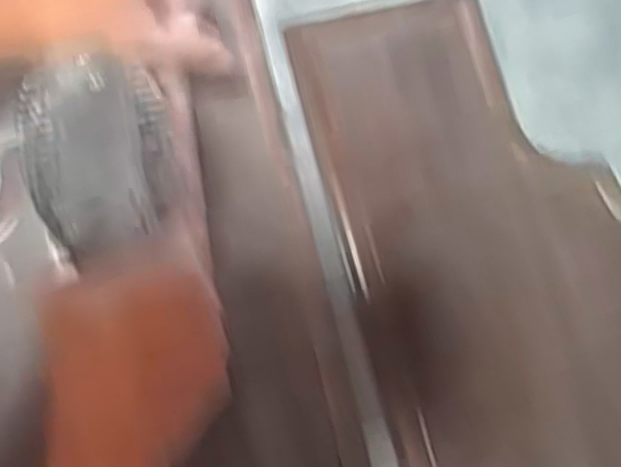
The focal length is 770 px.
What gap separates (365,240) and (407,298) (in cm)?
5.5

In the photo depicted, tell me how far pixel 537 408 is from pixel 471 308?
0.277 feet

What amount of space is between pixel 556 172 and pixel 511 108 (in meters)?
0.061

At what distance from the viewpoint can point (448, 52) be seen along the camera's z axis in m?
0.623

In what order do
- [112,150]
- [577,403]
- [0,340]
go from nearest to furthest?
1. [112,150]
2. [0,340]
3. [577,403]

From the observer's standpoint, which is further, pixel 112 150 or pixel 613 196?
pixel 613 196

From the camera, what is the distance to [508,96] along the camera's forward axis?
63.2 cm

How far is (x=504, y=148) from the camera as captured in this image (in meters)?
0.630

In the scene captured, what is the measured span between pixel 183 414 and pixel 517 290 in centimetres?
32.7

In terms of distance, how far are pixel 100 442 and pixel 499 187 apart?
1.252 ft

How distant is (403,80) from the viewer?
620 millimetres

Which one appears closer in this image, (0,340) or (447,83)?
(0,340)

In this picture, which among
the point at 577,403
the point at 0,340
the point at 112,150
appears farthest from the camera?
the point at 577,403

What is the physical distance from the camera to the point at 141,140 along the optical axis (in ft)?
1.244

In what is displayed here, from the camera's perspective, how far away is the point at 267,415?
610 millimetres

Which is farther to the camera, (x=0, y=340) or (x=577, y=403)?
(x=577, y=403)

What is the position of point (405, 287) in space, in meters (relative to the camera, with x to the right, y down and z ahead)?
(0.073, 0.042, 0.628)

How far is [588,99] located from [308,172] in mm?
231

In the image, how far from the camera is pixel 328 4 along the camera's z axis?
61.2cm

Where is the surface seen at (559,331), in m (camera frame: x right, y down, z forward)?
(0.186, 0.073, 0.624)

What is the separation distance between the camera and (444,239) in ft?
2.064

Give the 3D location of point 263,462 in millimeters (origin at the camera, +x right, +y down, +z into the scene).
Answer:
(-38, 173, 601)

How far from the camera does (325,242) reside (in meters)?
0.621
